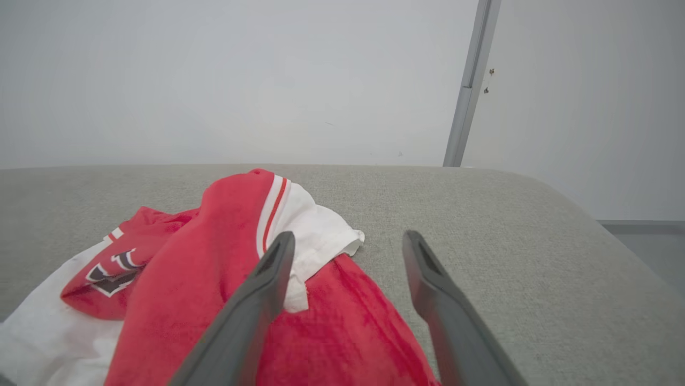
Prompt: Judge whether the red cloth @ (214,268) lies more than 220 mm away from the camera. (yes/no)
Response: no

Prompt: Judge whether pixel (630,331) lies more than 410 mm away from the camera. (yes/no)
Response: no

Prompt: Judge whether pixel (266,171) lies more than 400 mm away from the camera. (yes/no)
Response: no

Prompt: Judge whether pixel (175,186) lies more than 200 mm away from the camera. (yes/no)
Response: yes

